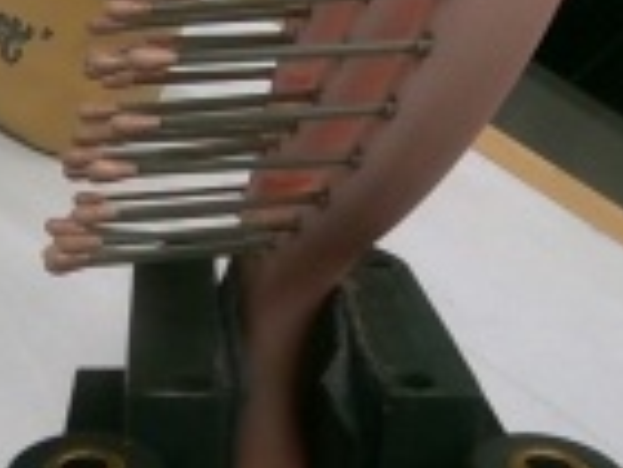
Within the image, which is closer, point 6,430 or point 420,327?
point 420,327

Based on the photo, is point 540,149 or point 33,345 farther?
point 540,149

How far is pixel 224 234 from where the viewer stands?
9.0 centimetres

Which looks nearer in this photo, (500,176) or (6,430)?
(6,430)

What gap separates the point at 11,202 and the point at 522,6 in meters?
0.212

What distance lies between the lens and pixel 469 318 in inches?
13.09

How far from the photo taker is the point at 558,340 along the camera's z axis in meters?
0.348

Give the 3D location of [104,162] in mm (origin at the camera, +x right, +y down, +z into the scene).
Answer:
(-19, -6, 86)

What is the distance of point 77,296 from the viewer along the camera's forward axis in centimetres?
24.9

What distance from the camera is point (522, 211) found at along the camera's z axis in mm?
423

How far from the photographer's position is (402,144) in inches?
3.31

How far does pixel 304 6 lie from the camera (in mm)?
84

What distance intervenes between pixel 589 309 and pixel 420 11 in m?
0.317

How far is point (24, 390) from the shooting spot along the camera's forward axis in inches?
8.46

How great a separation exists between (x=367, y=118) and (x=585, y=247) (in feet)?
1.162

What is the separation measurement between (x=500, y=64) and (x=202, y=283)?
1.32 inches

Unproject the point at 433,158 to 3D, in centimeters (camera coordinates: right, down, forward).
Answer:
(1.0, -0.6, 8.5)

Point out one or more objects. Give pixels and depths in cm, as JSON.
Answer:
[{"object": "holder", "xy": [11, 6], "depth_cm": 27.0}, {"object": "hairbrush", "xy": [402, 46], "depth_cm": 8.0}]
